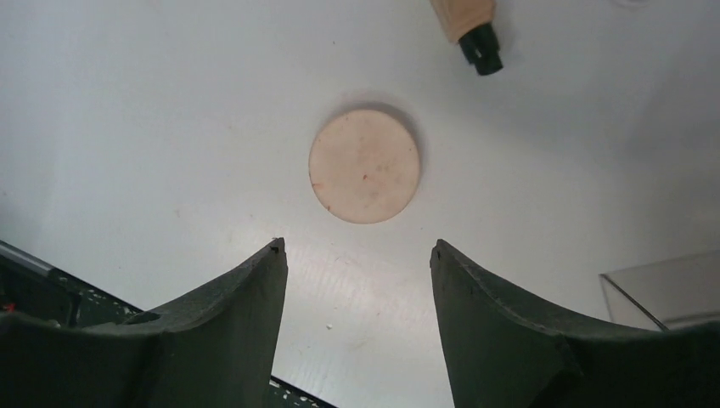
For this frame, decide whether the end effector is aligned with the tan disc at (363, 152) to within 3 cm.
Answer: No.
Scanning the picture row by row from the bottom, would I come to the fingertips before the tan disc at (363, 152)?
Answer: Yes.
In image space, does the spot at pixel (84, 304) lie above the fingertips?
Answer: No.
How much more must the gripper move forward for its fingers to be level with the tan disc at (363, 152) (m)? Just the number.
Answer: 0.125
